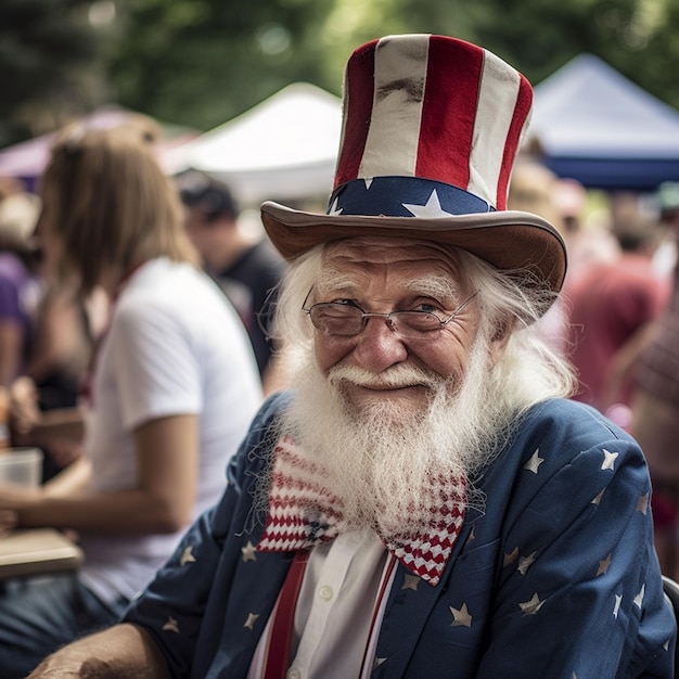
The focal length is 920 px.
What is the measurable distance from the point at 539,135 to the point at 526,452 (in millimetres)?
6417

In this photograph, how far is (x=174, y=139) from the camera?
12.6 m

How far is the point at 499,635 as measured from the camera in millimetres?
1536

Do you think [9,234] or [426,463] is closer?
[426,463]

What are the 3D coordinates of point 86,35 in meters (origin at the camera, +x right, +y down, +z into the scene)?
(-5.60, -6.73, 20.36)

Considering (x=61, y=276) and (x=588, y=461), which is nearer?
(x=588, y=461)

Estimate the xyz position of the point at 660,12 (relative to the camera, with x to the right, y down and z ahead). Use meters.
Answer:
(7.86, -8.02, 22.58)

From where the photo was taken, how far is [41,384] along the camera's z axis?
473cm

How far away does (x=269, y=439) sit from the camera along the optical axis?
6.59 ft

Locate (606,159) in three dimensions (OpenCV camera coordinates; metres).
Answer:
(2.32, -1.56, 8.00)

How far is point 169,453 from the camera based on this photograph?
2.54 m

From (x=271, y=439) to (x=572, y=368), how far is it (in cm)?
67

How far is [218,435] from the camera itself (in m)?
2.79

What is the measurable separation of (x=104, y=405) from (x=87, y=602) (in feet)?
1.84

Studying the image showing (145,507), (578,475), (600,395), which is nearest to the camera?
(578,475)

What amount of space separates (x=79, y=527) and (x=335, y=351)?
48.4 inches

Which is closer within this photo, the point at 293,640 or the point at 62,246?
the point at 293,640

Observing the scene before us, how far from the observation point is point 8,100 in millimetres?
19906

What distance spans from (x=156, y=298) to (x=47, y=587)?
2.94 ft

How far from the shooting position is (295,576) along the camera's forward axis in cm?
181

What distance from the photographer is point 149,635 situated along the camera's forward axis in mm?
1999

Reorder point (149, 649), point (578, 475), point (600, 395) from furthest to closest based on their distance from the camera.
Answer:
point (600, 395) → point (149, 649) → point (578, 475)

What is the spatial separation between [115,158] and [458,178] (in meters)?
1.45
